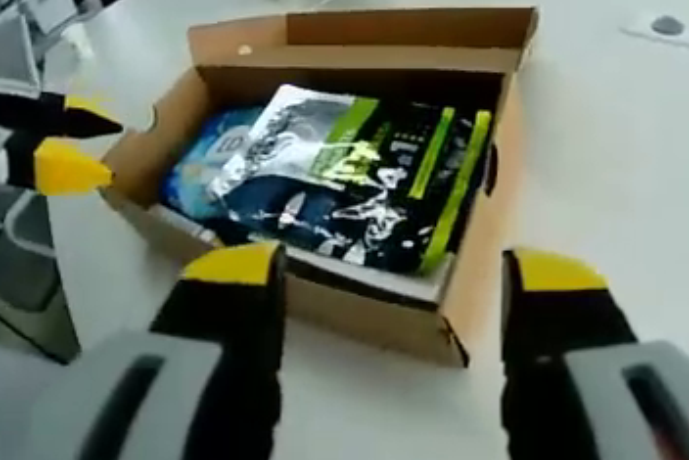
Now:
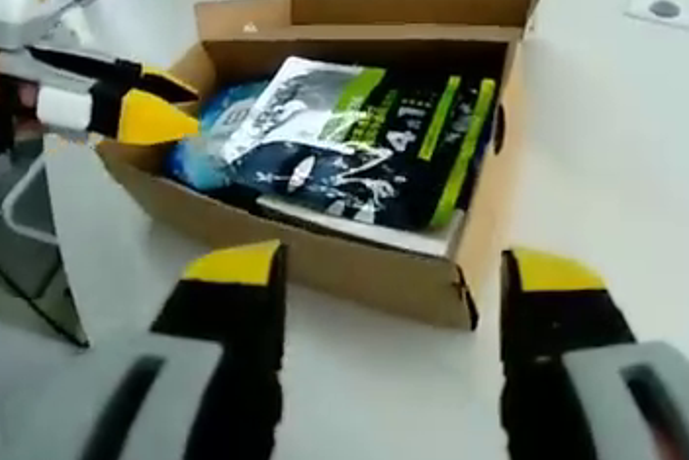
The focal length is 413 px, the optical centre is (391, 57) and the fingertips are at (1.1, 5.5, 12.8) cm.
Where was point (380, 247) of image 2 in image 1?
[370, 290]
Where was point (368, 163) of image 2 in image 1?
[358, 201]
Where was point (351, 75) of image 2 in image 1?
[344, 105]
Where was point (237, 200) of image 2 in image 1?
[230, 234]
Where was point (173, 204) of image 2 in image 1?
[167, 234]
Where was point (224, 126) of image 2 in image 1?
[217, 153]
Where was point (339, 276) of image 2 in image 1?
[332, 312]
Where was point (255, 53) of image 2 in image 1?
[249, 78]
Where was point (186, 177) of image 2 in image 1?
[181, 205]
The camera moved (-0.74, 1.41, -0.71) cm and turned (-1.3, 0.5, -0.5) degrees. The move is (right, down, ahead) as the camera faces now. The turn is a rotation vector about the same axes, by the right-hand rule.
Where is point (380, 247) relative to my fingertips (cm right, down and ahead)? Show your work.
In image 1: (370, 290)
Lens distortion: too large to triangulate
Depth by eye ~ 18.2 cm
Right of the camera ~ -0.5 cm
Down from the camera ~ 9.1 cm
From the fingertips = (right, down, depth) - fingertips = (-0.5, 9.1, 18.2) - (1.1, 5.5, 12.8) = (-1.6, 3.6, 5.4) cm
Between the fingers? no
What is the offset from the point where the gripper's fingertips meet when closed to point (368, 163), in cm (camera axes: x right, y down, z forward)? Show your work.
In image 1: (358, 201)
Lens distortion: too large to triangulate
Depth by eye ~ 21.9 cm
Right of the camera ~ -1.2 cm
Down from the camera ~ 5.8 cm
From the fingertips = (right, down, depth) - fingertips = (-1.2, 5.8, 21.9) - (1.1, 5.5, 12.8) = (-2.3, 0.3, 9.1) cm
Between the fingers? no
